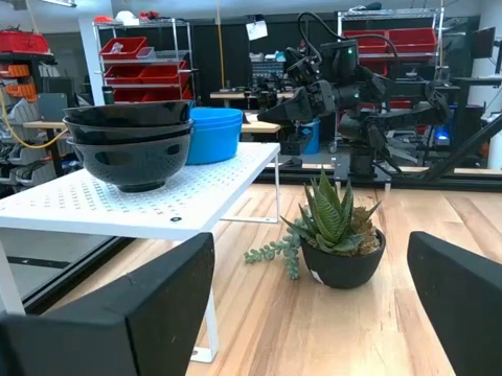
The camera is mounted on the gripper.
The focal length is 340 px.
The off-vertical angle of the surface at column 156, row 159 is 26°.
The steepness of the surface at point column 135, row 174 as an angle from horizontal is 62°.
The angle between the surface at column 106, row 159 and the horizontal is 69°.
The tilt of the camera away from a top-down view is 71°.
